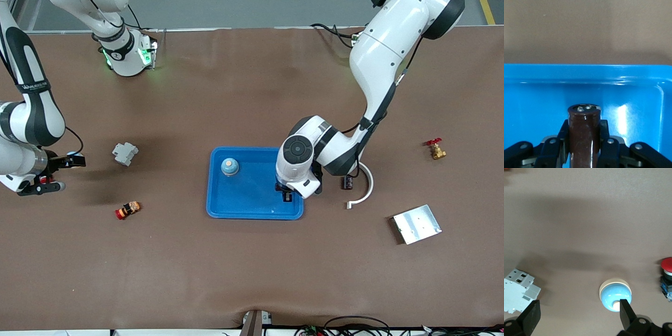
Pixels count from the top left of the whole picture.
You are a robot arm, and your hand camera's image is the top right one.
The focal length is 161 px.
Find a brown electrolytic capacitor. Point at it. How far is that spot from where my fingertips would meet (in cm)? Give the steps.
Where the fingertips would meet: at (585, 134), depth ≈ 16.4 cm
Brown electrolytic capacitor: at (583, 132), depth ≈ 12.6 cm
Forward = object depth - fingertip depth = 12.6 - 16.4 = -3.8 cm
Right of the fingertips ≈ 0.1 cm
Down from the fingertips ≈ -1.6 cm
Straight-line distance = √(forward² + right² + down²) = √((-3.8)² + 0.1² + (-1.6)²) = 4.1 cm
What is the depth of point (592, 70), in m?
0.147
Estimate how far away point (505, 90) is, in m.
0.185
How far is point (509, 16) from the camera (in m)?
0.176
